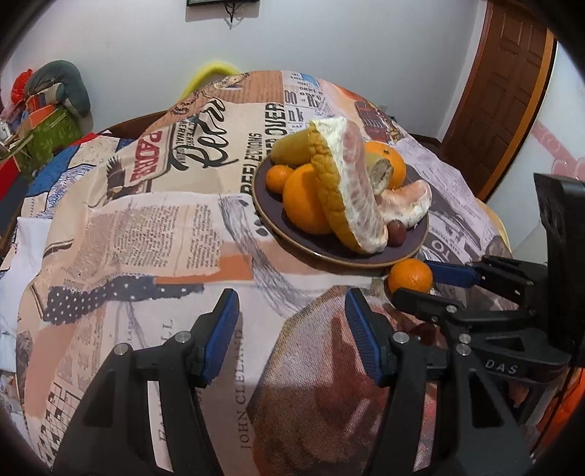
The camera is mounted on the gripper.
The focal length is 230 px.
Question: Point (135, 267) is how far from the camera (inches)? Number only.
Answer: 5.7

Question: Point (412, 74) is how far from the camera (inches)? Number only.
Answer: 49.9

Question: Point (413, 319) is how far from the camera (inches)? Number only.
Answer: 6.0

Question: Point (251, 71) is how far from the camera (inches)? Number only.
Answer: 19.1

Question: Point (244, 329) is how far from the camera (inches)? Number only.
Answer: 5.3

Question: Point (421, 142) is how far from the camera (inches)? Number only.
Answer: 73.0

